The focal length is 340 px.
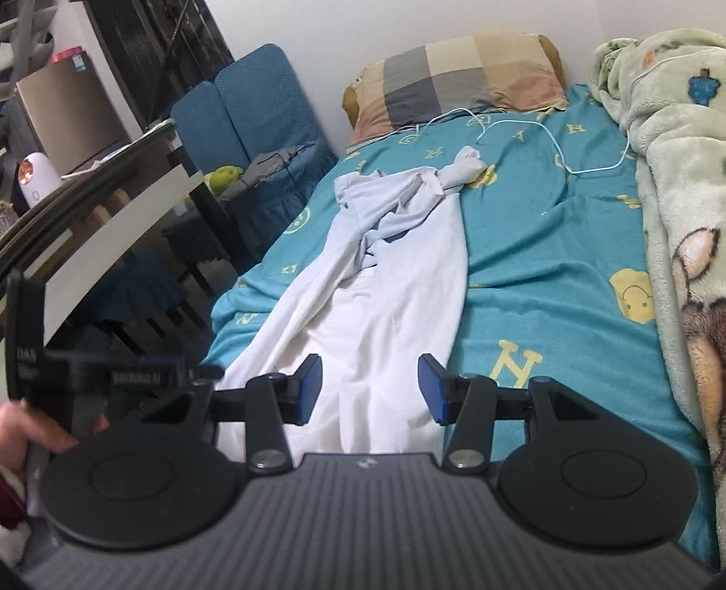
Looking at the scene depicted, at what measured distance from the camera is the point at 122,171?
0.663 meters

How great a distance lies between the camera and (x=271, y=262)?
64.1 cm

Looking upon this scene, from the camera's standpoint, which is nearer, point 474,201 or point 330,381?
point 330,381

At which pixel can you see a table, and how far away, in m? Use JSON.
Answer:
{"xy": [91, 218], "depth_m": 0.606}

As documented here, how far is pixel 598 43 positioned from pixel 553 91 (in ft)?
1.735

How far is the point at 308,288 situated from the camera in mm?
423

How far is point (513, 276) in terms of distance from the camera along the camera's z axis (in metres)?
0.338

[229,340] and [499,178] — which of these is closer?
[229,340]

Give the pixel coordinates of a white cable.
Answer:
[558,150]

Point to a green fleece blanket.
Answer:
(681,191)

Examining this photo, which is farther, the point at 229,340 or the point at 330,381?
the point at 229,340

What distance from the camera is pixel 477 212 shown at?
0.479 meters

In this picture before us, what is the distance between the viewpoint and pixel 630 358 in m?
0.226

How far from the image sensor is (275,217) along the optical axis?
1.226 meters

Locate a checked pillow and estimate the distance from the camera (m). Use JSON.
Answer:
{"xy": [463, 77], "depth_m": 0.891}

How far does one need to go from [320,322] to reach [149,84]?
1999mm

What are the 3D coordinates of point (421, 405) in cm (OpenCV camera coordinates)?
(4.0, 9.4, 24.3)

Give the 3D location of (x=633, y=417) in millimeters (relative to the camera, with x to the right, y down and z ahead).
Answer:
(204, 105, 186)

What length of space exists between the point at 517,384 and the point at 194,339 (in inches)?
55.84

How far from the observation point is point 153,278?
1.133 meters

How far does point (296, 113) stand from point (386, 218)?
111.6 cm
